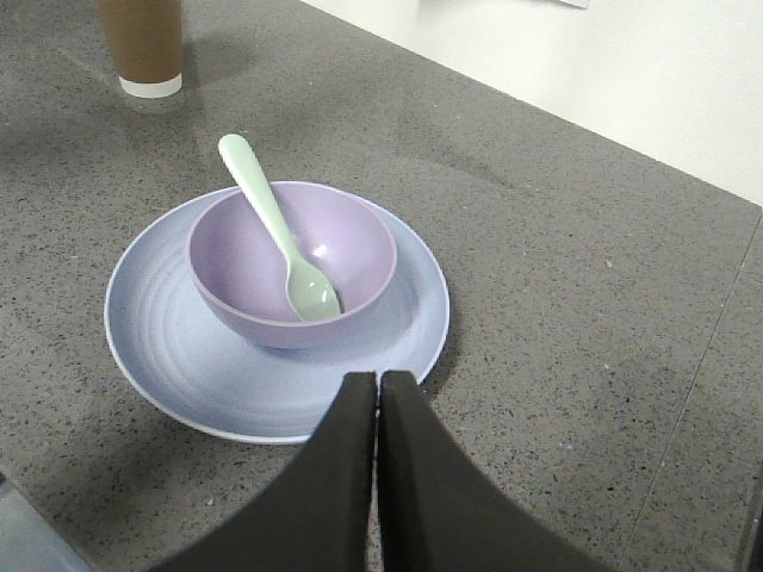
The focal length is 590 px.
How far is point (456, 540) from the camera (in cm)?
6.4
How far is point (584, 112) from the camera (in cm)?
63.5
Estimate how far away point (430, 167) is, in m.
0.554
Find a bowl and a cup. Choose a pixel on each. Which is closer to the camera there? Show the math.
Bowl: at (236, 262), depth: about 41.4 cm
Cup: at (141, 29), depth: about 52.2 cm
Compare the depths: 41.4 < 52.2
Answer: bowl
